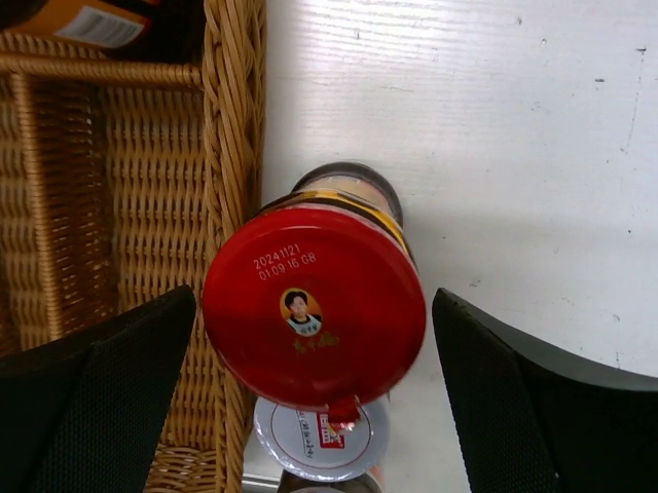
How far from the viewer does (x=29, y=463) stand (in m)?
0.07

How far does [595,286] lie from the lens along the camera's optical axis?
0.781ft

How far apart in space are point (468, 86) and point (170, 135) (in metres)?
0.17

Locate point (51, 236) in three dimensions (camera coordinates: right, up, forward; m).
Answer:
(-0.143, 0.008, 0.206)

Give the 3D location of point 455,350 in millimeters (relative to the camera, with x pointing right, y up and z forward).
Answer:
(39, -30, 124)

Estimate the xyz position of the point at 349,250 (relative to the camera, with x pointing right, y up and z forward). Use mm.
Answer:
(5, 1, 105)

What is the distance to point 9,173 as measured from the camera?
251mm

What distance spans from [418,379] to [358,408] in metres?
0.17

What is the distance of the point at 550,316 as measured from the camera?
9.73 inches

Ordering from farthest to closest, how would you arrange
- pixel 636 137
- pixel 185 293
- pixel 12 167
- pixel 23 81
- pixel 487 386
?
pixel 12 167, pixel 636 137, pixel 23 81, pixel 185 293, pixel 487 386

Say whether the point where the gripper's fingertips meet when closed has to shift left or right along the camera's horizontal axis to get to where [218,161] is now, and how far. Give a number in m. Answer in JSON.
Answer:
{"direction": "left", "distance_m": 0.043}

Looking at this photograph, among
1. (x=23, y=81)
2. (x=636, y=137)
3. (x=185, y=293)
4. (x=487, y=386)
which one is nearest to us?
(x=487, y=386)

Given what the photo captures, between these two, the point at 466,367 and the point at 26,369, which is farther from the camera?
the point at 466,367

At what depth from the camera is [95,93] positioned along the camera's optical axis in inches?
8.87

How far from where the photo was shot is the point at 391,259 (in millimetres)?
106

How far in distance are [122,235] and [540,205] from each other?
0.25 m

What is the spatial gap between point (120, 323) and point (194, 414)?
21.4 cm

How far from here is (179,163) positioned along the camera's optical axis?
0.24m

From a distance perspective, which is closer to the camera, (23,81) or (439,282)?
(23,81)

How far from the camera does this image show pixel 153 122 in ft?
0.76

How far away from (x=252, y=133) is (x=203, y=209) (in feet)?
0.20

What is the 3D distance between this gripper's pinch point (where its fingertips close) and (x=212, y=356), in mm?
157

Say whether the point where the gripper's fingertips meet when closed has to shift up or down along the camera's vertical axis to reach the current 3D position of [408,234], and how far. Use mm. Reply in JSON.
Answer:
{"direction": "up", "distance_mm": 27}

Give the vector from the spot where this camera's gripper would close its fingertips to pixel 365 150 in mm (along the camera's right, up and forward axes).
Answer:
(27, 75, 79)

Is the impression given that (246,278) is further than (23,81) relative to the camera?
No

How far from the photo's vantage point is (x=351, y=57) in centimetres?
21.4

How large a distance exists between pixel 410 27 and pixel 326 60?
0.05m
